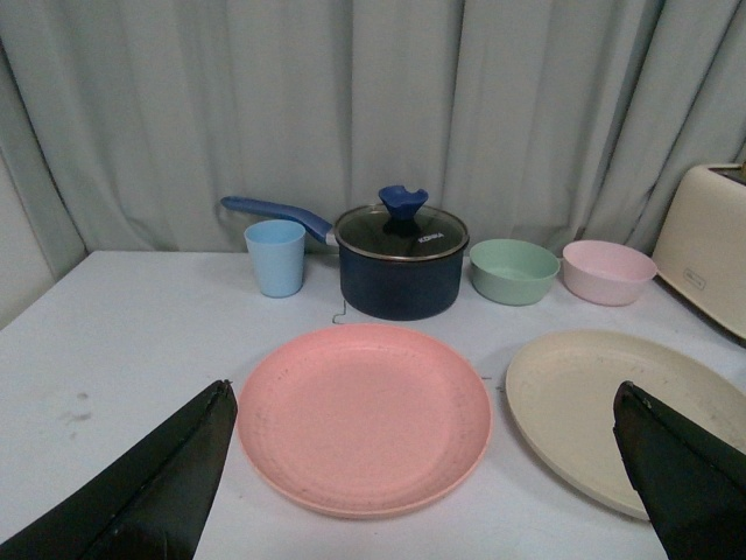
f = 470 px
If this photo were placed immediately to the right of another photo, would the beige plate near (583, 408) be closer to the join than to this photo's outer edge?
No.
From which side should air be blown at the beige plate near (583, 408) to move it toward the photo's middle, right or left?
Right.
